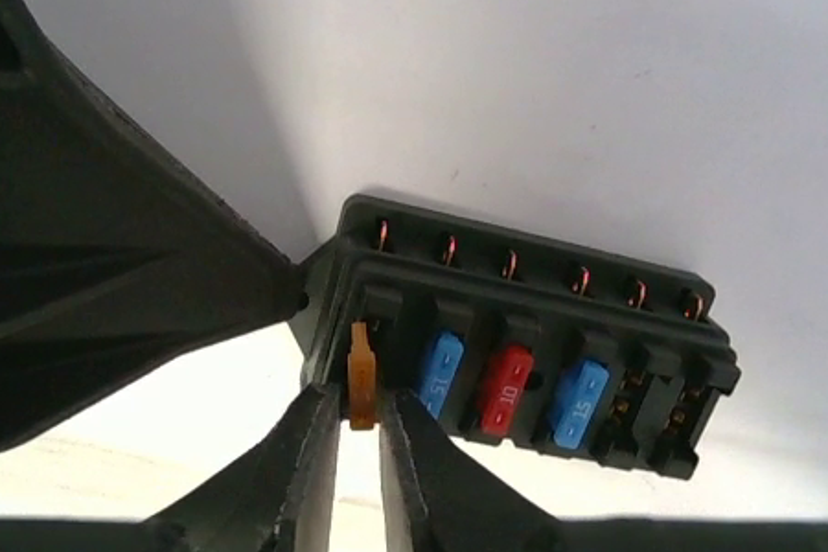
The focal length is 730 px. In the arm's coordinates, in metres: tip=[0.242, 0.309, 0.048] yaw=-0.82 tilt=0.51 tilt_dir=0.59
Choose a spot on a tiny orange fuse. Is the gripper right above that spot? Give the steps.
Tiny orange fuse: pixel (359, 368)
Going straight down, the gripper lands at: (344, 401)
Error right in the image ≈ 0.003 m
Error up in the image ≈ 0.008 m
Image right, in the arm's axes = (cos(yaw), sin(yaw)) = (cos(-0.82), sin(-0.82)) = (0.682, -0.731)
Image up, in the arm's axes = (-sin(yaw), cos(yaw)) = (0.731, 0.682)
Move = error right × image right + error up × image up = 0.003 × (0.682, -0.731) + 0.008 × (0.731, 0.682) = (0.008, 0.003) m
New position = tip + move = (0.242, 0.309) + (0.008, 0.003) = (0.250, 0.312) m
Distance to move = √(0.008² + 0.003²) = 0.009 m
Lined up (within 0.02 m)? 0.009 < 0.02, so yes
